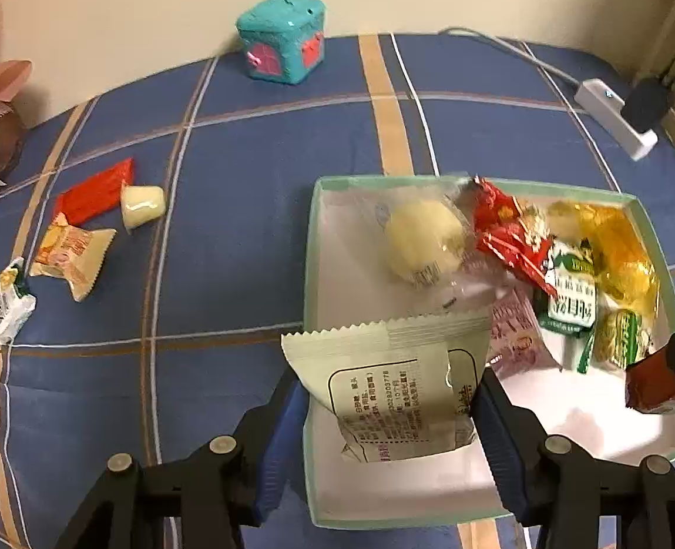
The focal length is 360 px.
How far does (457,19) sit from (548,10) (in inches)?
5.73

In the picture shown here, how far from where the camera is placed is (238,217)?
0.926 feet

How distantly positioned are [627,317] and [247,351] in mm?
273

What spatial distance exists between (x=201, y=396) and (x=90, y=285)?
13.5 cm

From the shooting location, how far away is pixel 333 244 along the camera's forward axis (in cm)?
26.2

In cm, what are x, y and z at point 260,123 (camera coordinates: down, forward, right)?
(-14.8, 33.0, -7.9)

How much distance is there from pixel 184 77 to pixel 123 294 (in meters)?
0.295

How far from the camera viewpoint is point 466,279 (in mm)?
231

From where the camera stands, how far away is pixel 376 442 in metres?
0.117

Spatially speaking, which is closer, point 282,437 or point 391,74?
point 282,437

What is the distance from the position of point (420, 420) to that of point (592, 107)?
433 mm

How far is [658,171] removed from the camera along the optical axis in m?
0.292

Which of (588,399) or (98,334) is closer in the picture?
(588,399)

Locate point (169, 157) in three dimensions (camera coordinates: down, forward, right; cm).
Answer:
(-11.5, 31.9, -17.0)

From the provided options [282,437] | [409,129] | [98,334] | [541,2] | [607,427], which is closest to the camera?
[282,437]

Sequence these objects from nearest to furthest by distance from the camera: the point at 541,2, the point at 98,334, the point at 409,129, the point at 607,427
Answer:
the point at 607,427 → the point at 98,334 → the point at 409,129 → the point at 541,2

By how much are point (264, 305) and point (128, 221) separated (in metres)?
0.142

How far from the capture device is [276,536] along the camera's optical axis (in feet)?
0.593

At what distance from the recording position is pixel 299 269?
0.259 meters

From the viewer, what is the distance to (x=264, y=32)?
0.974 ft

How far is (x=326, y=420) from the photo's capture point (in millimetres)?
211

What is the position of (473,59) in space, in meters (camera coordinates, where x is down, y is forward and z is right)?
(-0.273, 0.373, 0.161)
